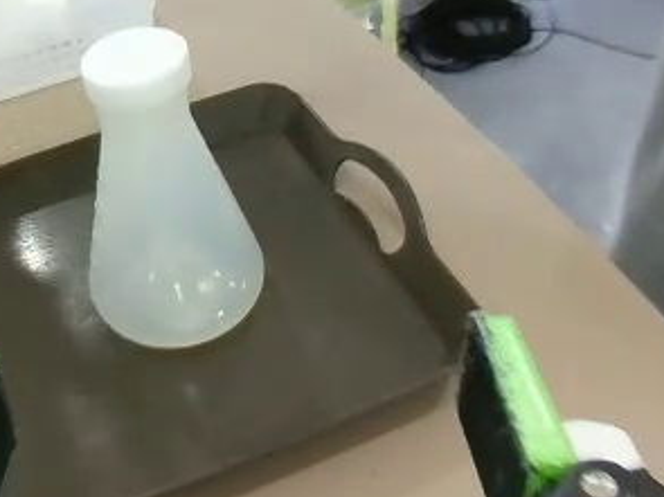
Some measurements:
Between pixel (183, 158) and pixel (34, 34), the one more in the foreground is pixel (183, 158).
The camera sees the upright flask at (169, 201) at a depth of 39.7 cm.
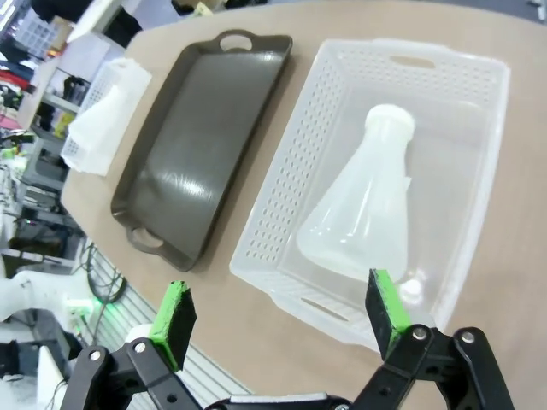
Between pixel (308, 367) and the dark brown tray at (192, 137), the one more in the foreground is pixel (308, 367).
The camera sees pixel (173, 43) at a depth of 65.1 cm.
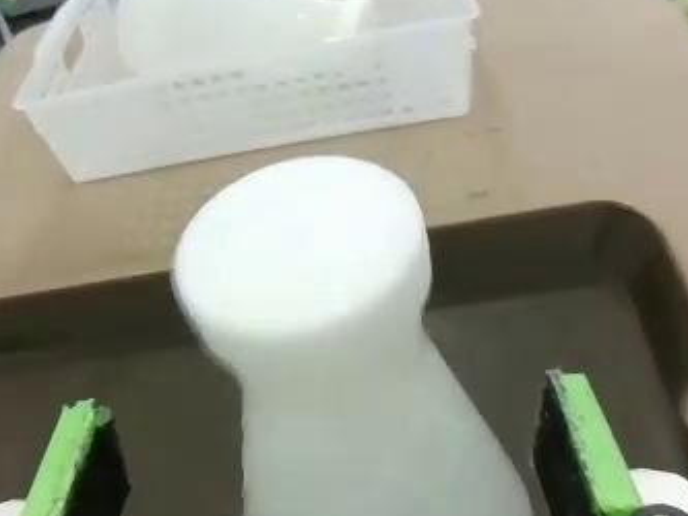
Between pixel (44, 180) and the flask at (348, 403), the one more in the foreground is the flask at (348, 403).
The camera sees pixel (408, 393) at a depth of 16.4 cm.
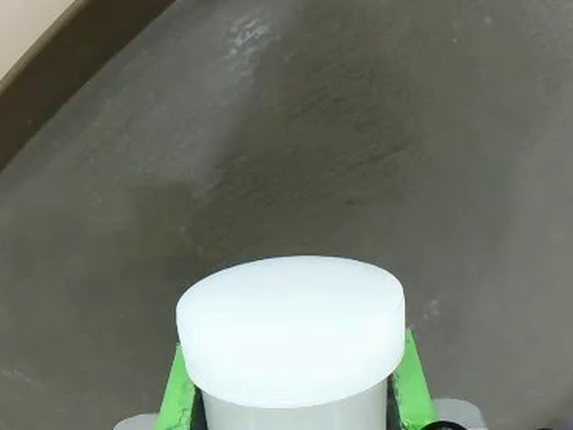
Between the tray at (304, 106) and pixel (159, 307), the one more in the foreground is the tray at (304, 106).
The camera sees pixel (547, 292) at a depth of 22.0 cm.
